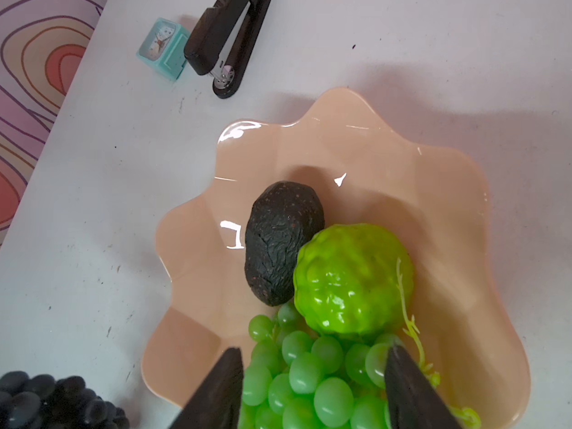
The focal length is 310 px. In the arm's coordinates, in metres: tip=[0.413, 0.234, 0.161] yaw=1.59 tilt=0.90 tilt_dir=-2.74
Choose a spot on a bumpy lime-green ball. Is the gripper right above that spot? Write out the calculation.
Bumpy lime-green ball: pixel (347, 281)
Going straight down, the gripper lands at: (377, 337)
Error right in the picture ≈ -0.009 m
Error up in the picture ≈ 0.026 m
Picture right, in the arm's axes = (cos(yaw), sin(yaw)) = (cos(1.59), sin(1.59)) = (-0.019, 1.000)
Picture up, in the arm's axes = (-sin(yaw), cos(yaw)) = (-1.000, -0.019)
Move = error right × picture right + error up × picture up = -0.009 × (-0.019, 1.000) + 0.026 × (-1.000, -0.019) = (-0.026, -0.009) m
Target = tip + move = (0.413, 0.234) + (-0.026, -0.009) = (0.387, 0.225) m
Distance to move = √((-0.026)² + (-0.009)²) = 0.028 m
Lined up (within 0.02 m)? 0.028 ≥ 0.02, so no
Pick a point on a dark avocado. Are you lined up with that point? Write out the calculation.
Dark avocado: pixel (281, 238)
Going straight down, the gripper lands at: (377, 337)
Error right in the picture ≈ -0.060 m
Error up in the picture ≈ 0.055 m
Picture right, in the arm's axes = (cos(yaw), sin(yaw)) = (cos(1.59), sin(1.59)) = (-0.019, 1.000)
Picture up, in the arm's axes = (-sin(yaw), cos(yaw)) = (-1.000, -0.019)
Move = error right × picture right + error up × picture up = -0.060 × (-0.019, 1.000) + 0.055 × (-1.000, -0.019) = (-0.054, -0.061) m
Target = tip + move = (0.413, 0.234) + (-0.054, -0.061) = (0.359, 0.173) m
Distance to move = √((-0.054)² + (-0.061)²) = 0.081 m
Lined up (within 0.02 m)? 0.081 ≥ 0.02, so no
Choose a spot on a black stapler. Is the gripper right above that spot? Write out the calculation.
Black stapler: pixel (234, 24)
Going straight down, the gripper lands at: (377, 337)
Error right in the picture ≈ -0.141 m
Error up in the picture ≈ 0.289 m
Picture right, in the arm's axes = (cos(yaw), sin(yaw)) = (cos(1.59), sin(1.59)) = (-0.019, 1.000)
Picture up, in the arm's axes = (-sin(yaw), cos(yaw)) = (-1.000, -0.019)
Move = error right × picture right + error up × picture up = -0.141 × (-0.019, 1.000) + 0.289 × (-1.000, -0.019) = (-0.286, -0.146) m
Target = tip + move = (0.413, 0.234) + (-0.286, -0.146) = (0.127, 0.088) m
Distance to move = √((-0.286)² + (-0.146)²) = 0.321 m
Lined up (within 0.02 m)? 0.321 ≥ 0.02, so no
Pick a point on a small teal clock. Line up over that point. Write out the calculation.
Small teal clock: pixel (161, 47)
Going straight down, the gripper lands at: (377, 337)
Error right in the picture ≈ -0.262 m
Error up in the picture ≈ 0.310 m
Picture right, in the arm's axes = (cos(yaw), sin(yaw)) = (cos(1.59), sin(1.59)) = (-0.019, 1.000)
Picture up, in the arm's axes = (-sin(yaw), cos(yaw)) = (-1.000, -0.019)
Move = error right × picture right + error up × picture up = -0.262 × (-0.019, 1.000) + 0.310 × (-1.000, -0.019) = (-0.305, -0.268) m
Target = tip + move = (0.413, 0.234) + (-0.305, -0.268) = (0.108, -0.034) m
Distance to move = √((-0.305)² + (-0.268)²) = 0.406 m
Lined up already (within 0.02 m)? 0.406 ≥ 0.02, so no
